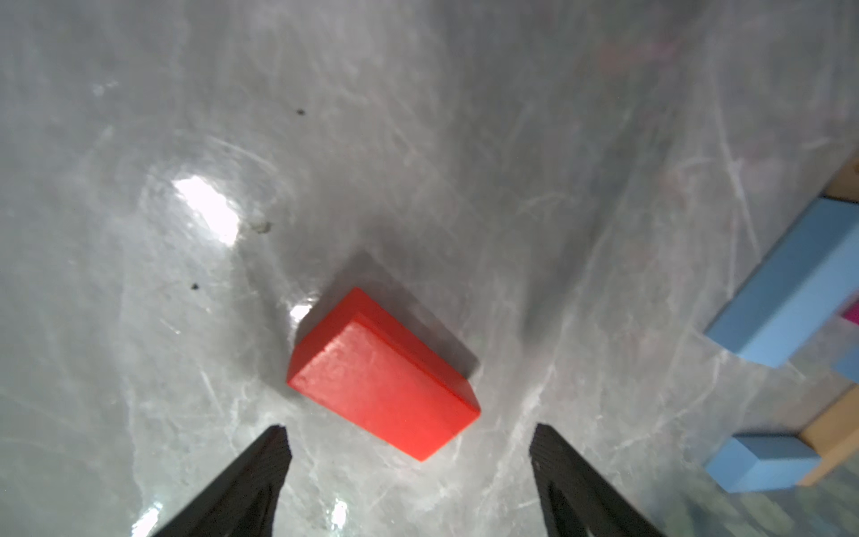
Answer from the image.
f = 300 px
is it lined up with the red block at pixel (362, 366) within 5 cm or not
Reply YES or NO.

YES

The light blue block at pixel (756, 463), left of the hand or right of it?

For the light blue block at pixel (756, 463), it's right.

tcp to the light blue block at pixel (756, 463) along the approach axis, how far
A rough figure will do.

0.04 m along the approach axis.

